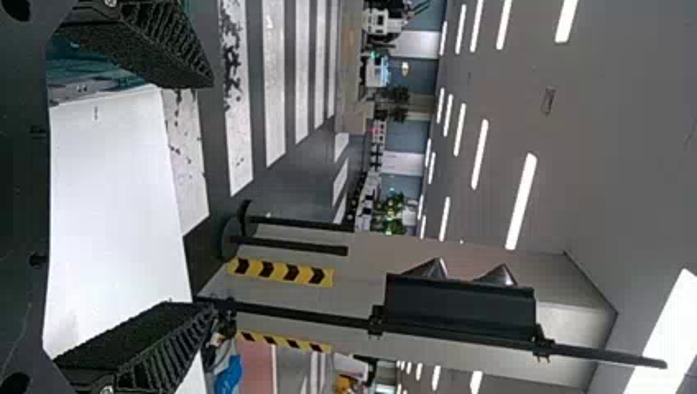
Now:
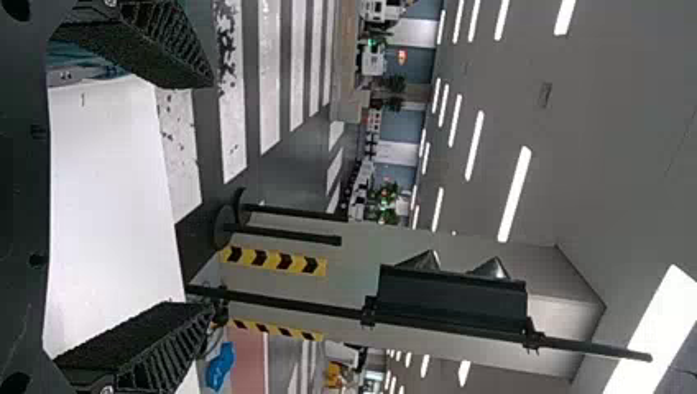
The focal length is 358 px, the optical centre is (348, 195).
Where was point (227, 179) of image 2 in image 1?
[234, 192]
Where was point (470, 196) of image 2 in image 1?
[477, 204]
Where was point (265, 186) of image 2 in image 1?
[271, 198]
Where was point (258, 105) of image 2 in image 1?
[264, 119]
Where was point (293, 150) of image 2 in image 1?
[299, 162]
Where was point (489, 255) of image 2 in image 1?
[496, 262]
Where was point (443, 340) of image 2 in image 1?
[451, 349]
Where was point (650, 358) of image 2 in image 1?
[664, 365]
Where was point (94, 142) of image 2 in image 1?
[105, 153]
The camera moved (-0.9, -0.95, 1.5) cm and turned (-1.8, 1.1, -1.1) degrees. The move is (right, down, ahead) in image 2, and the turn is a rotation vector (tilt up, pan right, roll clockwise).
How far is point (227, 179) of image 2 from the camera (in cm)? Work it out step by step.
In image 1: (234, 192)
Lens distortion: small
Corrected for the turn = (234, 192) rotated by (1.8, -1.1, 1.1) degrees = (226, 178)
Parallax in x = 226 - 227 = -1 px, too small to triangulate
Depth ≈ 262.0 cm
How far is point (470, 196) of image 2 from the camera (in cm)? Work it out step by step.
In image 1: (477, 204)
Lens distortion: small
Corrected for the turn = (477, 204) rotated by (1.8, -1.1, 1.1) degrees = (469, 195)
Parallax in x = 469 - 470 = -1 px, too small to triangulate
Depth ≈ 616.1 cm
